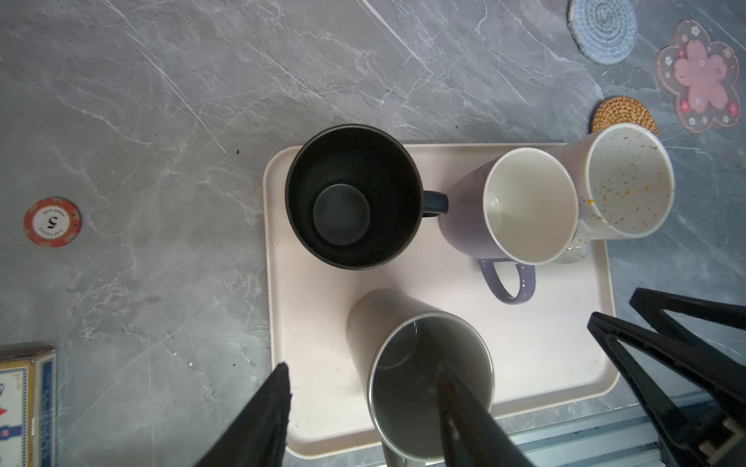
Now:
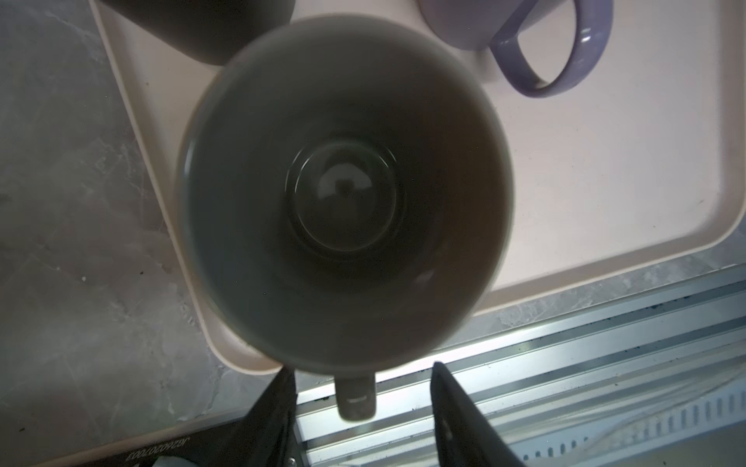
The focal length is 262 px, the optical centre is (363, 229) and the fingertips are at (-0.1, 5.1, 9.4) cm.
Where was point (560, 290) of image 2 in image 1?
[515, 414]
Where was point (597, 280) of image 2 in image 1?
[537, 409]
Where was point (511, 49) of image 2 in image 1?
[491, 270]
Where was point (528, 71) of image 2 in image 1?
[501, 286]
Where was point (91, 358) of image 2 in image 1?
[173, 430]
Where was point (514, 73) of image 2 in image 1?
[493, 285]
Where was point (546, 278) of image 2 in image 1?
[505, 403]
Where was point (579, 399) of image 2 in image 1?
out of view
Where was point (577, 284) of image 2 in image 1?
[526, 411]
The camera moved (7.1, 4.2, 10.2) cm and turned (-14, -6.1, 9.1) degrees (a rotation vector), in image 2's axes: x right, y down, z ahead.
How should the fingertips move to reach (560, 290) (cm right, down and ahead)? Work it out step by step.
Match in image 1: (515, 414)
Lens distortion: small, but non-square pixels can throw off triangulation
Estimated depth ≈ 18.7 cm
Right of the camera ≈ 14.1 cm
Down from the camera ≈ 4.1 cm
From the fingertips = (right, down, depth) − fingertips = (14.1, 4.1, 18.7) − (-0.1, 5.1, 9.4) = (14.2, -1.0, 9.3) cm
If I closed now, would that point be between the fingertips? no
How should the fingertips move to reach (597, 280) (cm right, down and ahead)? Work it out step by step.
Match in image 1: (537, 409)
Lens distortion: small, but non-square pixels can throw off triangulation
Estimated depth ≈ 18.7 cm
Right of the camera ≈ 16.8 cm
Down from the camera ≈ 3.4 cm
From the fingertips = (right, down, depth) − fingertips = (16.8, 3.4, 18.7) − (-0.1, 5.1, 9.4) = (16.9, -1.7, 9.3) cm
If I closed now, would that point be between the fingertips? no
